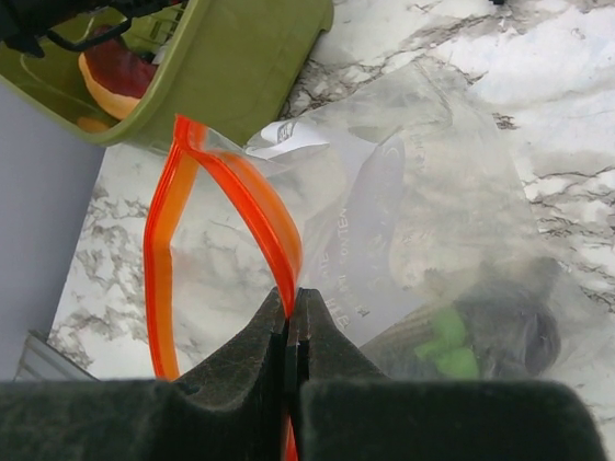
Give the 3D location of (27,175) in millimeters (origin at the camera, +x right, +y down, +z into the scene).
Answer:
(-380, -75, 650)

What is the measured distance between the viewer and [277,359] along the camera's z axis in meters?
0.10

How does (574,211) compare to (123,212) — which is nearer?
(574,211)

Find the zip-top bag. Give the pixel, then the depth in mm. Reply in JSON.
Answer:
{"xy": [419, 191], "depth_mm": 372}

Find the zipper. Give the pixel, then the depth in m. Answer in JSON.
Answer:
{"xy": [254, 196], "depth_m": 0.127}

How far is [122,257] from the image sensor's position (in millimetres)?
616

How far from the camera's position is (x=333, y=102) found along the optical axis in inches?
17.40

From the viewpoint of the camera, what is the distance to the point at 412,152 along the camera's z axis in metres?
0.38

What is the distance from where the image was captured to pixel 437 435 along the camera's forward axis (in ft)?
0.10

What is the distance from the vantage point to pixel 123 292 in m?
0.60

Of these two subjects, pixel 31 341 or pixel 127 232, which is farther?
pixel 31 341

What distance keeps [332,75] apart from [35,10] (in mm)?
262

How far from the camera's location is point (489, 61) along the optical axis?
39.4cm

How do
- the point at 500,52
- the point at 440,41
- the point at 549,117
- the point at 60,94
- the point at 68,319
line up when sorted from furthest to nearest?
the point at 68,319, the point at 60,94, the point at 440,41, the point at 500,52, the point at 549,117

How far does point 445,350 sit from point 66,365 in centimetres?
54.5

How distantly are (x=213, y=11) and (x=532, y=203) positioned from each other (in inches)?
11.26

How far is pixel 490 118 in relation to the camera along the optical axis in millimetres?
383

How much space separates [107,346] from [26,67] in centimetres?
36.1

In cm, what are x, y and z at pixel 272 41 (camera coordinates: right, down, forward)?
(-3.2, -17.2, 43.5)
